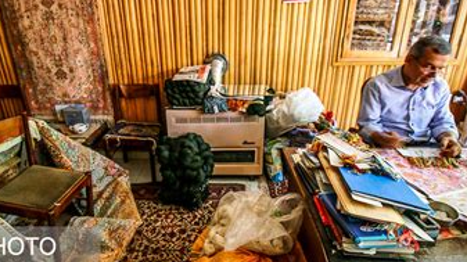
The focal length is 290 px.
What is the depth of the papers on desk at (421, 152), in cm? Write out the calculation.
Edges: (398, 152), (440, 152)
Real span ≈ 21.4 cm
Span in pixels = 440 − 398 = 42 px
Distance = focal length × real span ÷ span in pixels = 290 × 21.4 ÷ 42 = 147.8 cm
